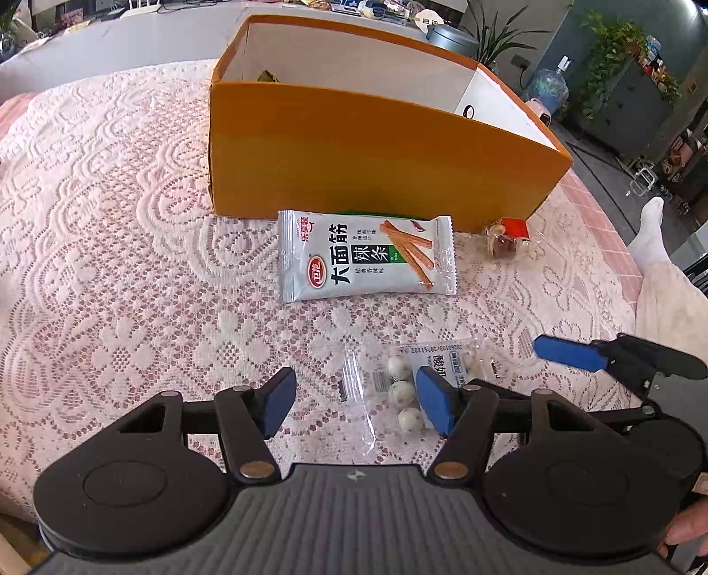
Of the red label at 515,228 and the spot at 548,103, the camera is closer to the red label at 515,228.
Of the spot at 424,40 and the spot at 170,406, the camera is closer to the spot at 170,406.
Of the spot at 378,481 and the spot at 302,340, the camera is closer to the spot at 378,481.
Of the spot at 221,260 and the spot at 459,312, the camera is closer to the spot at 221,260.
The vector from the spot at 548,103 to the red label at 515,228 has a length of 239 cm.
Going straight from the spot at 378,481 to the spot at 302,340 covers 16 cm.
